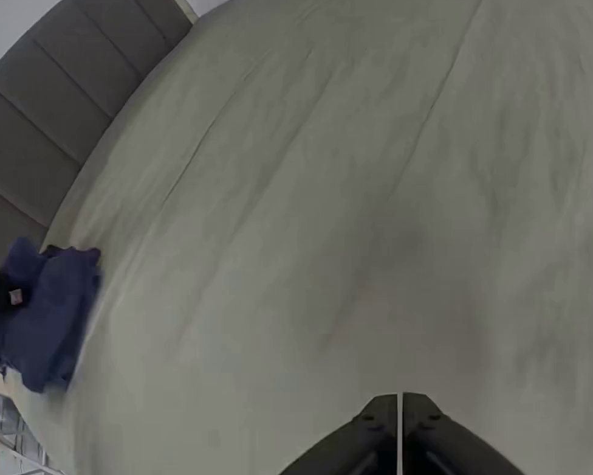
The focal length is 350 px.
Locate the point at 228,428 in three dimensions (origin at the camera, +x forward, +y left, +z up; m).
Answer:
(0.195, 0.048, -0.115)

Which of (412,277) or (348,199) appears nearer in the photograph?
(412,277)

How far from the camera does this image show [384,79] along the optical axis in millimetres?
280

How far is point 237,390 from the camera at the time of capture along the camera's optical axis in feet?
0.669

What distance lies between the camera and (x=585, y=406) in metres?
0.098

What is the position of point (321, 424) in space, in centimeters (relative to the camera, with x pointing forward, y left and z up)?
(16.4, -0.9, -9.7)

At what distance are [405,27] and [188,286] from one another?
1.089ft

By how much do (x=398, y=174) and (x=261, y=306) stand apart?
0.405ft

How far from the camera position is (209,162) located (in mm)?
356

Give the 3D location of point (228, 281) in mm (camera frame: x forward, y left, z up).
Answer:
(252, 51, -31)

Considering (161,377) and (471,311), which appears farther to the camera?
(161,377)

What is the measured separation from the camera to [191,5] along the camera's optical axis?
100.1cm

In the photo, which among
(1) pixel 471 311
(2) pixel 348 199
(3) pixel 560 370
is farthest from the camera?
(2) pixel 348 199

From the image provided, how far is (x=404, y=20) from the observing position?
1.074 ft

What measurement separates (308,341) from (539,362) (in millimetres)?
124

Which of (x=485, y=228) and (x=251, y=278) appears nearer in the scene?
(x=485, y=228)

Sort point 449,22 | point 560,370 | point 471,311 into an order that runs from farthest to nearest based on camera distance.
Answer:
1. point 449,22
2. point 471,311
3. point 560,370

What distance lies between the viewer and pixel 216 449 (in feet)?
0.631

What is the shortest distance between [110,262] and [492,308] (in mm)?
398

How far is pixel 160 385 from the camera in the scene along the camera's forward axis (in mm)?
245

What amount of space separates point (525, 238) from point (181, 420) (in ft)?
0.817

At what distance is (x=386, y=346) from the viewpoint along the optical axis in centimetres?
16.5

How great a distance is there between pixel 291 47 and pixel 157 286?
331mm
